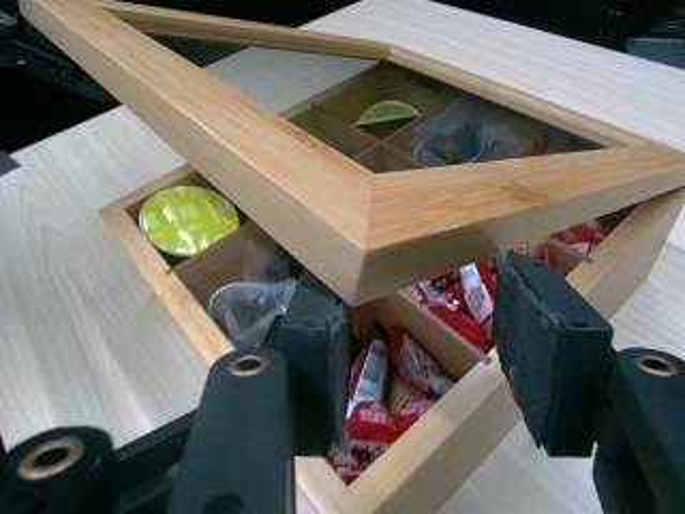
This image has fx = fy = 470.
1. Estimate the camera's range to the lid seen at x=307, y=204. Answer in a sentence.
The estimated depth of the lid seen at x=307, y=204 from the camera is 8.0 centimeters.
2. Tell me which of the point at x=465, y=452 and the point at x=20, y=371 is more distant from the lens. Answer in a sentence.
For the point at x=465, y=452 versus the point at x=20, y=371, the deeper object is the point at x=20, y=371.
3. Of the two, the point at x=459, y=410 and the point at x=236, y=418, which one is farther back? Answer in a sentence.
Looking at the point at x=459, y=410 and the point at x=236, y=418, the one further back is the point at x=459, y=410.
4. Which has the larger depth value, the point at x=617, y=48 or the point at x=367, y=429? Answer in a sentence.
Between the point at x=617, y=48 and the point at x=367, y=429, the more distant from the lens is the point at x=617, y=48.
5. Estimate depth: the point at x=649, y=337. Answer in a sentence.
The depth at the point at x=649, y=337 is 24.5 centimeters.
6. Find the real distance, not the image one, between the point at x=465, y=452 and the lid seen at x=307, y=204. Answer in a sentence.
Between the point at x=465, y=452 and the lid seen at x=307, y=204, the distance is 14.8 centimeters.
